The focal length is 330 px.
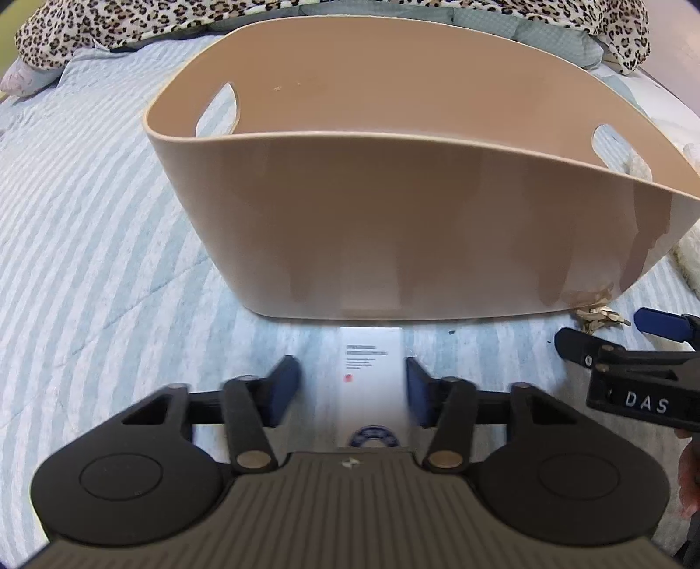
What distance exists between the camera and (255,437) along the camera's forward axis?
67 millimetres

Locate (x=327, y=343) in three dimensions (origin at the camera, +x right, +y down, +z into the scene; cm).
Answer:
(-1.2, 2.9, 16.2)

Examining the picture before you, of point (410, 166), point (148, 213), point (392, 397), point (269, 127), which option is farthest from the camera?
point (269, 127)

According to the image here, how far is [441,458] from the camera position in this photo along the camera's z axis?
6.0 centimetres

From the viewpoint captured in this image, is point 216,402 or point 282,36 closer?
point 216,402

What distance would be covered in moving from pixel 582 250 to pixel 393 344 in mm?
101

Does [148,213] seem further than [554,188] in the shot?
Yes

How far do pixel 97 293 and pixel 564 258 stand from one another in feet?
0.84

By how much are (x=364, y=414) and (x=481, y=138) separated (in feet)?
0.85

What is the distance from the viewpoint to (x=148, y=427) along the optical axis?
62 millimetres

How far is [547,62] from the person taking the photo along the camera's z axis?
0.20m

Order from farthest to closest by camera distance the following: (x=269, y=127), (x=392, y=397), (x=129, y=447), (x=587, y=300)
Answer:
(x=269, y=127) → (x=587, y=300) → (x=392, y=397) → (x=129, y=447)

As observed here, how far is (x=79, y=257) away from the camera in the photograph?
174 millimetres

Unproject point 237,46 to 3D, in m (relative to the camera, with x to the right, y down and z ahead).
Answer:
(-0.074, -0.155, 0.161)

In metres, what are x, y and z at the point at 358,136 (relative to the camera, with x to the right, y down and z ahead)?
(0.002, -0.035, 0.071)

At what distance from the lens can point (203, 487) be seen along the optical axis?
0.05 meters

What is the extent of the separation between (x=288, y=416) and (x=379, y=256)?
0.09 meters

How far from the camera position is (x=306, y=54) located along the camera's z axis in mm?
202

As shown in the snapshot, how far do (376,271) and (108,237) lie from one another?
0.20m

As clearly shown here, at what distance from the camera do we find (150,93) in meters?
0.31

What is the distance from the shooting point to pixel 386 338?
0.16m

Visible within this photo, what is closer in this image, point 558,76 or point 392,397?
point 392,397

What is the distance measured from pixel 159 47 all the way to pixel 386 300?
66.5 cm
